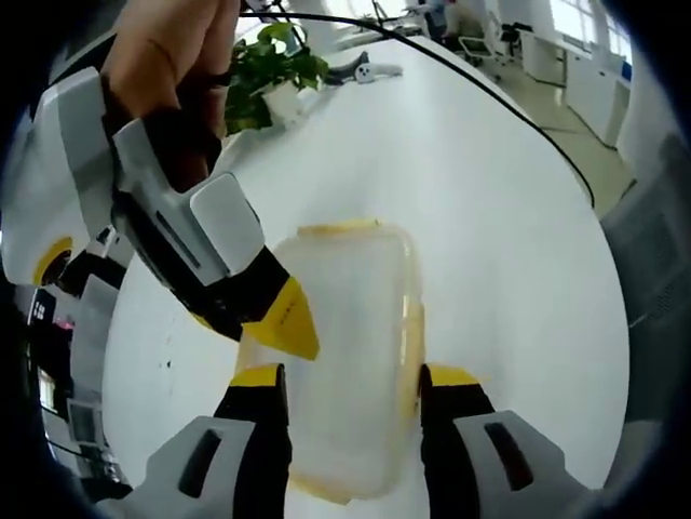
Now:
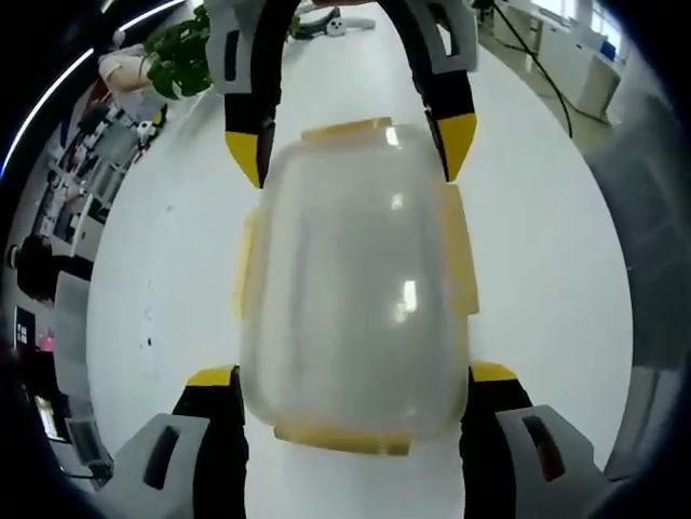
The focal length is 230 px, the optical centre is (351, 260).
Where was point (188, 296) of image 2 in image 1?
[206, 334]
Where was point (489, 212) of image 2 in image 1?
[480, 298]
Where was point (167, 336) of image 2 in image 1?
[184, 363]
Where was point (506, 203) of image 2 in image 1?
[501, 288]
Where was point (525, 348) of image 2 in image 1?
hidden
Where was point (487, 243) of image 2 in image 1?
[470, 331]
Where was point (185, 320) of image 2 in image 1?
[201, 353]
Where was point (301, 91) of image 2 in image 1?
[324, 148]
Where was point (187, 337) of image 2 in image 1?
[201, 368]
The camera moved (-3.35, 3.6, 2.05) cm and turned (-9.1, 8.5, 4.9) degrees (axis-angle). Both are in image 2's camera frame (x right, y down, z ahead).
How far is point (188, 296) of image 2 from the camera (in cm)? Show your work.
In image 1: (206, 334)
Lens distortion: too large to triangulate
Depth by eye: about 21.1 cm
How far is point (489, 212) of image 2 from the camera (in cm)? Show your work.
In image 1: (480, 298)
Lens distortion: too large to triangulate
Depth by eye: about 16.5 cm
